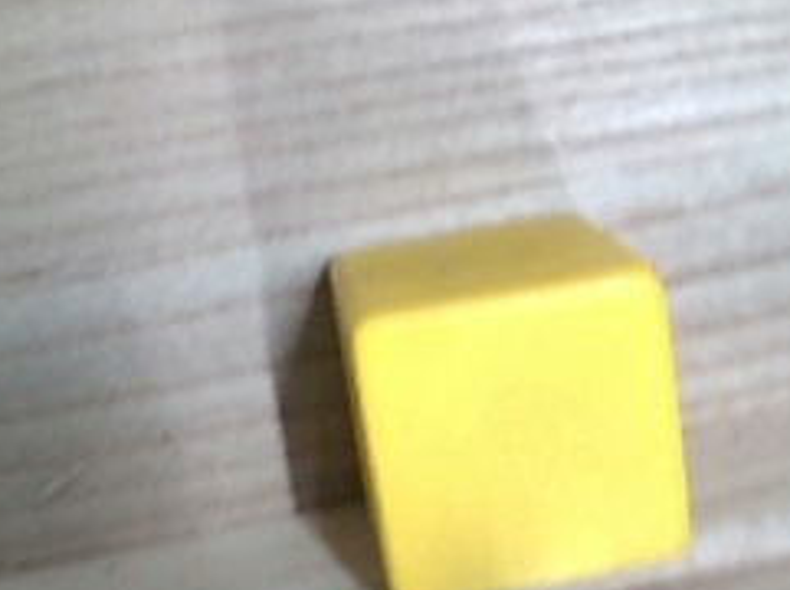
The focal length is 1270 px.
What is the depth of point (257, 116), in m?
0.232
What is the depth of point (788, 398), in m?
0.252
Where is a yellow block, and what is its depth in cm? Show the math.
Pixel: (509, 349)
Edges: (358, 436), (674, 380)
Apparent size = sqrt((674 - 358)^2 + (436 - 380)^2) = 321 px
True size: about 5.0 cm
Distance = focal length * true size / apparent size = 1270 * 5.0 / 321 = 19.8 cm
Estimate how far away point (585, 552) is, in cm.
20.1
